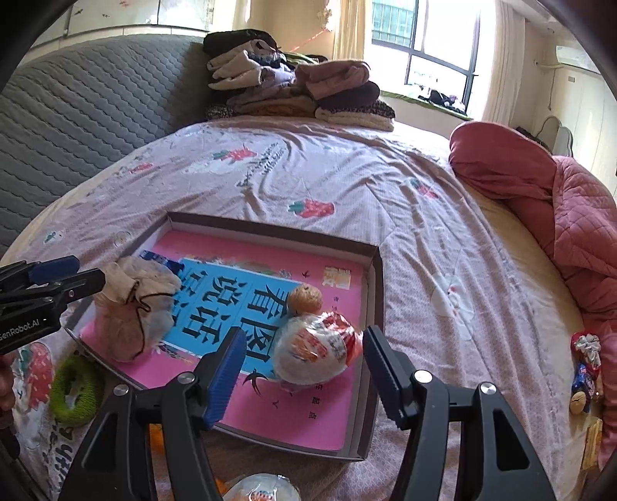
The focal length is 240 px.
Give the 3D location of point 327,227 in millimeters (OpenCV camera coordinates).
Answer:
(31, -62, 343)

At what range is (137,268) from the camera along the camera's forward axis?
7.27 inches

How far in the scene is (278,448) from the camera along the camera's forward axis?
0.376ft

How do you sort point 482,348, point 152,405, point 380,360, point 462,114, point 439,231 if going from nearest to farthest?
1. point 152,405
2. point 380,360
3. point 482,348
4. point 439,231
5. point 462,114

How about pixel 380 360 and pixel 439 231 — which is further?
pixel 439 231

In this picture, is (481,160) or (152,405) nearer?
(152,405)

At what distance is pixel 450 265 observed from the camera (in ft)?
0.969

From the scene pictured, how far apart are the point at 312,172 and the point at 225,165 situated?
19.7cm

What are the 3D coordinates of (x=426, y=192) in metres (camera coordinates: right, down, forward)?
(0.259, -0.166, 0.445)

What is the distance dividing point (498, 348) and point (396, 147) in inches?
26.51

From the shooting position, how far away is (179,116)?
0.844 meters

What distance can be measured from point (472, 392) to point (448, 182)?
0.565 m

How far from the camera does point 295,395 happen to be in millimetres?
168

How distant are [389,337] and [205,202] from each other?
1.138 feet

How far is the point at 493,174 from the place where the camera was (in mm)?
488

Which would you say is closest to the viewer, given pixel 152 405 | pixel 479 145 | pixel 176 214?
pixel 152 405

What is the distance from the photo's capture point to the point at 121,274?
6.47 inches

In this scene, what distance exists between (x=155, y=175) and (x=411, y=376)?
599 millimetres

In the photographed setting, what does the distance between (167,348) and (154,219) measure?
0.244 m

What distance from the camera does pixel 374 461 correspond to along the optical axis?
0.426 feet

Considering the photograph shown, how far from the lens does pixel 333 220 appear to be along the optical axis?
35.5 cm

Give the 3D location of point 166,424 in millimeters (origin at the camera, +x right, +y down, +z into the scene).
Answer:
(-42, 46, 50)
